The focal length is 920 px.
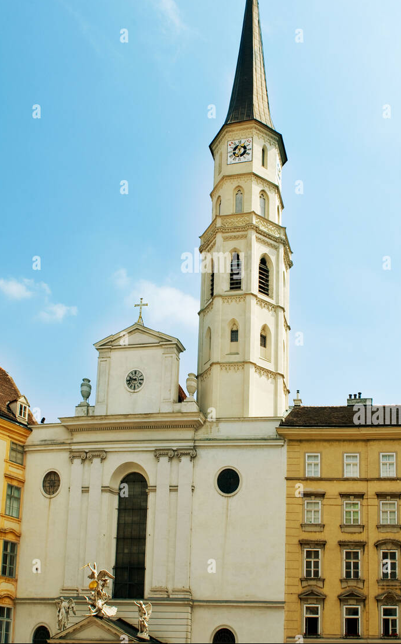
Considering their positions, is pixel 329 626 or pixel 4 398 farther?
pixel 4 398

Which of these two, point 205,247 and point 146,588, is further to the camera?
point 205,247

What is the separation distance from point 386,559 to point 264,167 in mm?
23758

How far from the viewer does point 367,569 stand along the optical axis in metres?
42.7

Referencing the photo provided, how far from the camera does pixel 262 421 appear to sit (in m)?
46.2

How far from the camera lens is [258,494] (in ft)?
148

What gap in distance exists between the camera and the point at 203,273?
53.5m

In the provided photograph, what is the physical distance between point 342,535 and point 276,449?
518 cm

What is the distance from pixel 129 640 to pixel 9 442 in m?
12.7

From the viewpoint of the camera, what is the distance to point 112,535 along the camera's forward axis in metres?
46.9

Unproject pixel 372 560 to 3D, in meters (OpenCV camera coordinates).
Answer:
(7.91, 11.02, 42.77)

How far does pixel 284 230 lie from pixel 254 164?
4284mm

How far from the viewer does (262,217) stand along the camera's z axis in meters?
52.8

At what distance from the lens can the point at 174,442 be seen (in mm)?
47036

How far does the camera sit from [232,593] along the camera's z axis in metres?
43.7

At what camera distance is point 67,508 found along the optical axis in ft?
157

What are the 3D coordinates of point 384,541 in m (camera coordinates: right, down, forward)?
(8.53, 10.16, 42.86)

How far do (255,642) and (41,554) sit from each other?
12.0 m

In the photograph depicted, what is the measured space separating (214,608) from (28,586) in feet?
32.1

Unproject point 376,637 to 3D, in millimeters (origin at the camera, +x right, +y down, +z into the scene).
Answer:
(7866, 14149, 41655)

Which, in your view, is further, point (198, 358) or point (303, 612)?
point (198, 358)
